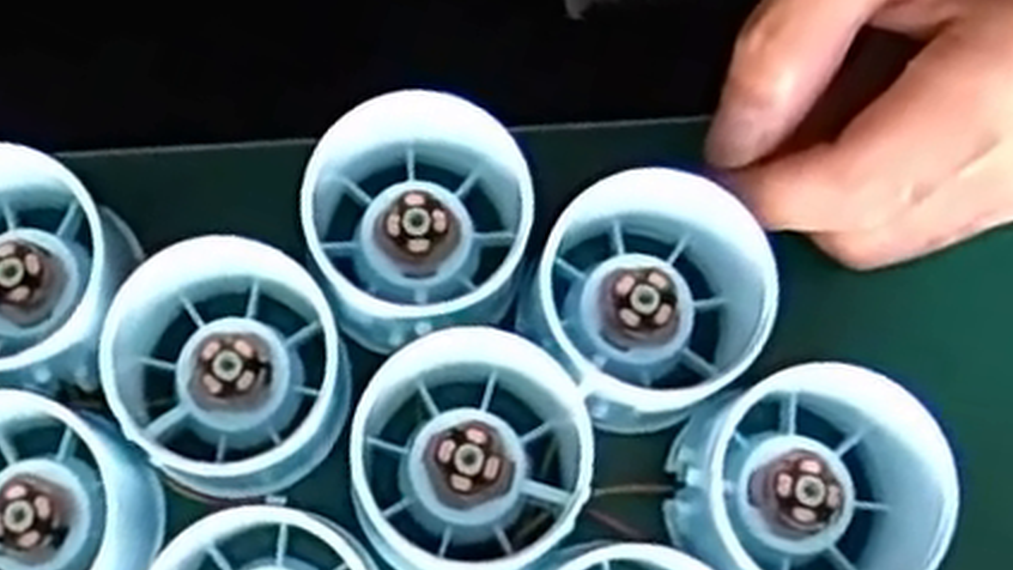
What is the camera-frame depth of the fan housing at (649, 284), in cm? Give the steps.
Opposite edges: (559, 360), (749, 210)
Real span across the line of sight ≈ 5.7 cm
Span in pixels = √((749 − 559)² + (360 − 210)²) = 242 px
Focal length ≈ 1430 px
Depth = focal length × real span ÷ span in pixels = 1430 × 5.7 ÷ 242 = 33.7 cm
